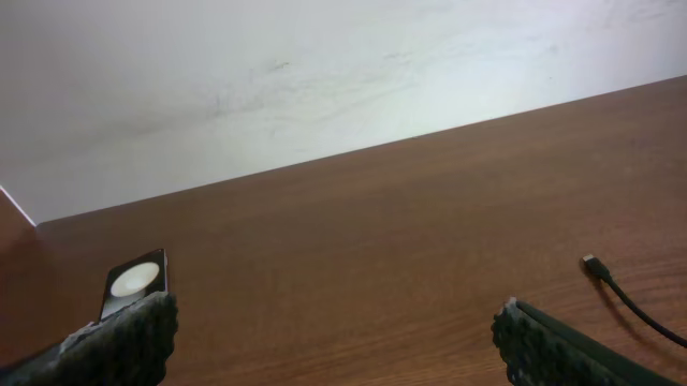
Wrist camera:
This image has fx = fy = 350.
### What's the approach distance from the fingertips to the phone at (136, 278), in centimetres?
26.3

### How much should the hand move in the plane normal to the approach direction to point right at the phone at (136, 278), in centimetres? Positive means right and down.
(-25.3, 20.7)

